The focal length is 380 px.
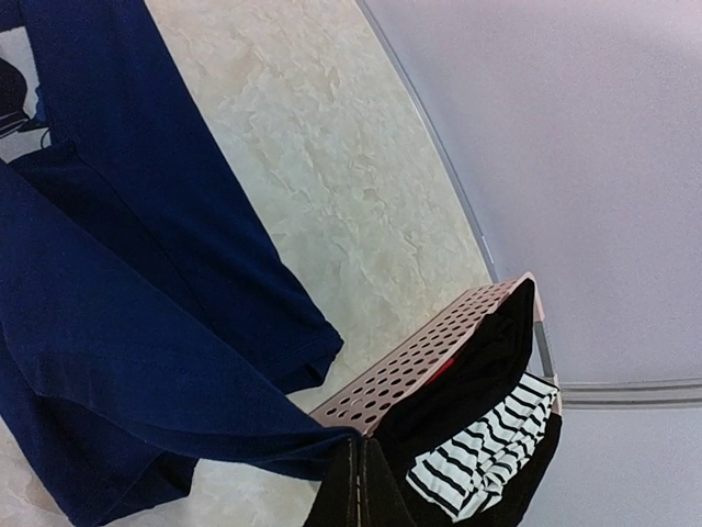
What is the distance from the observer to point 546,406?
13.95 inches

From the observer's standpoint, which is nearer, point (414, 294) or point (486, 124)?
point (414, 294)

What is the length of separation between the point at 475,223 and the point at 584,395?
1.086ft

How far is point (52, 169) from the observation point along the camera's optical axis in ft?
0.60

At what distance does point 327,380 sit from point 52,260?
0.22 m

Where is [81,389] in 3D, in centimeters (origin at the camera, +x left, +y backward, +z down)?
(13.5, -14.6, 6.3)

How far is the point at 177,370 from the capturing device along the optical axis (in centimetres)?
15.3

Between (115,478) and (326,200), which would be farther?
(326,200)

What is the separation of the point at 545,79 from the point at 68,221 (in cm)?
45.9

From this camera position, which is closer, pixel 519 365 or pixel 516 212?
pixel 519 365

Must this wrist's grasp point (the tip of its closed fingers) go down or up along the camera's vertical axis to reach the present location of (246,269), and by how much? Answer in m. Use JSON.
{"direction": "up", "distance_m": 0.048}

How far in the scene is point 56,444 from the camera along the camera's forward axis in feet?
0.49

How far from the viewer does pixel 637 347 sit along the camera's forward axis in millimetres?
415

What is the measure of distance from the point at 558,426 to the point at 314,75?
0.47 metres

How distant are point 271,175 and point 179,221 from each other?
0.09 meters

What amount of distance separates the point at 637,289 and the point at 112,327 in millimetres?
537

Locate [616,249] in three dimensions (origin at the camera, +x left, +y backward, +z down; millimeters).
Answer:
(-328, -385, -16)

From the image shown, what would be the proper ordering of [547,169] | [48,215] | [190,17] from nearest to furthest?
[48,215]
[190,17]
[547,169]

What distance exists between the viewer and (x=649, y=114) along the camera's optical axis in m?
0.29

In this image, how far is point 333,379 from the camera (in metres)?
0.30

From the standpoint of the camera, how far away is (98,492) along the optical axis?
15.7 centimetres

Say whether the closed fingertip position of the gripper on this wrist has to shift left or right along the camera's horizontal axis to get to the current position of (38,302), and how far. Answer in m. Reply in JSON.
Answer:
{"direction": "left", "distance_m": 0.164}

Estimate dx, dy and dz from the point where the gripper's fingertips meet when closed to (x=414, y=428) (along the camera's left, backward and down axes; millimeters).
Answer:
(-38, -128, 54)

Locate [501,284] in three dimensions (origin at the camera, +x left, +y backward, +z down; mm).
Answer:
(-166, -395, 25)

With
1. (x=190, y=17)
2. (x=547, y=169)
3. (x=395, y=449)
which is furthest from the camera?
(x=547, y=169)

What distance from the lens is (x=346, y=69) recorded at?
37.5 centimetres

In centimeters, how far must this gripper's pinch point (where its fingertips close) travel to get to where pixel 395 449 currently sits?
12.8
